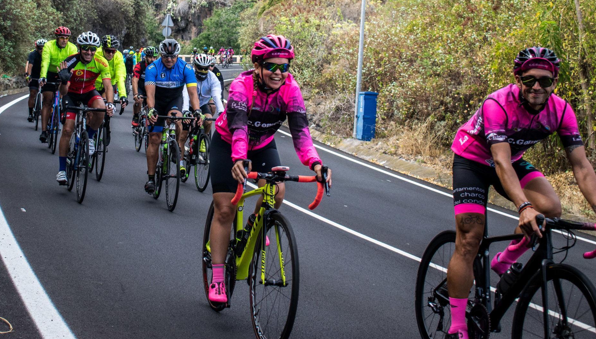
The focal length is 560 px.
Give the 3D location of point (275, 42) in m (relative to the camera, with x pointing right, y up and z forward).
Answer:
(-0.16, 0.91, 4.02)

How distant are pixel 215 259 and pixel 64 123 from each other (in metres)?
5.07

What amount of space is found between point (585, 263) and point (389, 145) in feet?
26.9

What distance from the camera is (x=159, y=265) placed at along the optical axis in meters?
5.53

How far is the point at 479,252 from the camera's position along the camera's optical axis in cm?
381

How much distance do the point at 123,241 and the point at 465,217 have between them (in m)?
3.96

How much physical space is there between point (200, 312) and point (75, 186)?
4.72m

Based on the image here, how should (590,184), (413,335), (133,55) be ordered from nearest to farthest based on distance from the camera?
(590,184), (413,335), (133,55)

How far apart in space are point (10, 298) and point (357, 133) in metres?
12.1

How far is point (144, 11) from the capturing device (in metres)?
50.4

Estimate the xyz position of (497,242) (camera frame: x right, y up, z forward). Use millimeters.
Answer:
(1666, -615, 4712)

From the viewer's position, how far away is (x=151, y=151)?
8102mm

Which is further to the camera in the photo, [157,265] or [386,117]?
[386,117]

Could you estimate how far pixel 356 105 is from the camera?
15864mm

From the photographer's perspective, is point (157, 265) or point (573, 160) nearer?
point (573, 160)

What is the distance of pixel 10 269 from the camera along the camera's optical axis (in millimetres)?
5033

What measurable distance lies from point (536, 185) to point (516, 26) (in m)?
9.28

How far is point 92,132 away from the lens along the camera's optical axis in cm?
860

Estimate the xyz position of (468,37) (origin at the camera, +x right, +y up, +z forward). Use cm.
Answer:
(409, 316, 1348)

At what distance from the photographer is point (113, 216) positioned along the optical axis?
7156mm

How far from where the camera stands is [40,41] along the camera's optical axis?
43.6ft

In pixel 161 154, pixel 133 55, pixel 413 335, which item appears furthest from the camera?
pixel 133 55

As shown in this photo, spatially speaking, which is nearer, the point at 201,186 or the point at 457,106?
the point at 201,186
